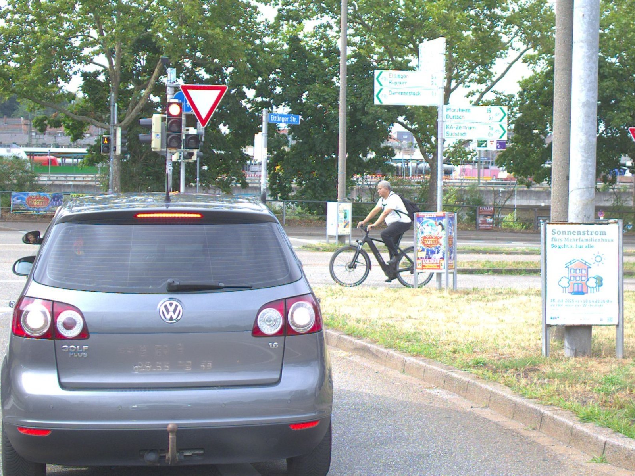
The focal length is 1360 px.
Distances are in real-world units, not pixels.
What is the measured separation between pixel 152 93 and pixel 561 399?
37440mm

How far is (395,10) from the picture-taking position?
4477 cm

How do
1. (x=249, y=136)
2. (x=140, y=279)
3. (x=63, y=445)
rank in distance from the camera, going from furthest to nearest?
(x=249, y=136) → (x=140, y=279) → (x=63, y=445)

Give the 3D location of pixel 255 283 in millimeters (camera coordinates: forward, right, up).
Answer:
(8116, -371, -269)

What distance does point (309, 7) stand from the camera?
1836 inches

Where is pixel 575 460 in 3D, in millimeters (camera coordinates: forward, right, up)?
(8137, 1545, -1324)

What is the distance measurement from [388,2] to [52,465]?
3956 centimetres

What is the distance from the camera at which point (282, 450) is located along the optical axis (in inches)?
264

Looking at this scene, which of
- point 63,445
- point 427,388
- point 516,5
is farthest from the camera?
point 516,5

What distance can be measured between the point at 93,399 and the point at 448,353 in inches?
233

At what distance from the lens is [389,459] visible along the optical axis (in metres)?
8.01

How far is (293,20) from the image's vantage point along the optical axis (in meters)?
47.7

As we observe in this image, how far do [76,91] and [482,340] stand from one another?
36968mm

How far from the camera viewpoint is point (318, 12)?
161 feet

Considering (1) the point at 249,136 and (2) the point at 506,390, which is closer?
(2) the point at 506,390

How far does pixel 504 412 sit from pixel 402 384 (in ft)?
5.56

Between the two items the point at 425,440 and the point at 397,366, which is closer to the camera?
the point at 425,440

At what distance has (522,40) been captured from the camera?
5122 cm

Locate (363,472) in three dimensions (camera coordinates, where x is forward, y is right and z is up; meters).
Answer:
(7.64, 0.26, -1.31)

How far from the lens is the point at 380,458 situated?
809 centimetres

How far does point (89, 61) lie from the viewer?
45002mm

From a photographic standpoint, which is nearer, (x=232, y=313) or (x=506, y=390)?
(x=232, y=313)

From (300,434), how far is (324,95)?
132ft
